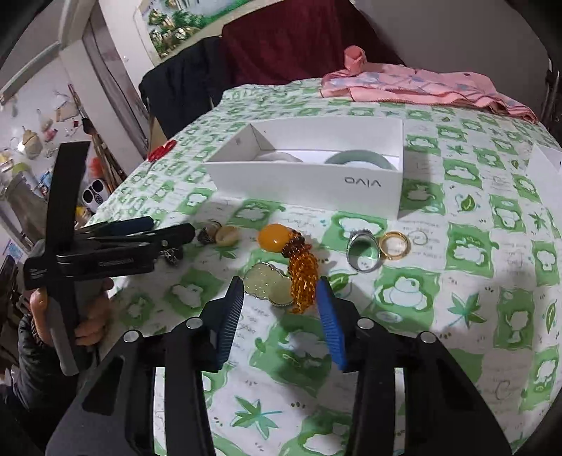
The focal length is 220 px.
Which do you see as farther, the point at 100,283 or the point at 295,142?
the point at 295,142

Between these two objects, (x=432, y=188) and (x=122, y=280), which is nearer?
(x=432, y=188)

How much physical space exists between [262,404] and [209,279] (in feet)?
0.34

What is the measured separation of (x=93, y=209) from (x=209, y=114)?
2286mm

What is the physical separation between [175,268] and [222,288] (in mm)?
61

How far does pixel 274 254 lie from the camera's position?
0.535ft

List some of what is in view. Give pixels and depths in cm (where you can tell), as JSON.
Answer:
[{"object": "tassel", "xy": [301, 276], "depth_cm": 12.8}, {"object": "silver ring", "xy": [363, 253]}, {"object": "pale green pendant", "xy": [263, 284], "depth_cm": 14.7}, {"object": "white lid", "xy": [544, 164]}, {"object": "gold ring", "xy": [394, 245]}]

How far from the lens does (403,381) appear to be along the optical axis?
0.08 metres

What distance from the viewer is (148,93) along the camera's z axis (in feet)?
2.60

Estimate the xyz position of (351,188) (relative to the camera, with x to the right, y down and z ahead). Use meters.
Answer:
(0.052, -0.030, 0.148)

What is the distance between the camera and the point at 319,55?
0.44m

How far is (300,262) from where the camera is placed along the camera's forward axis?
0.440 ft

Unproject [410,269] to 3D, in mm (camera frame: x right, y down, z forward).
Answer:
(86, 26, 120)

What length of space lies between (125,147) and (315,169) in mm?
2853

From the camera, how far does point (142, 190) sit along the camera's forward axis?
34.1 cm

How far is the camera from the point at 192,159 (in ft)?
1.13

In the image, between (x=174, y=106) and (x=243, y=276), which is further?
(x=174, y=106)

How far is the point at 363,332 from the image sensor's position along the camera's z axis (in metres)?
0.07
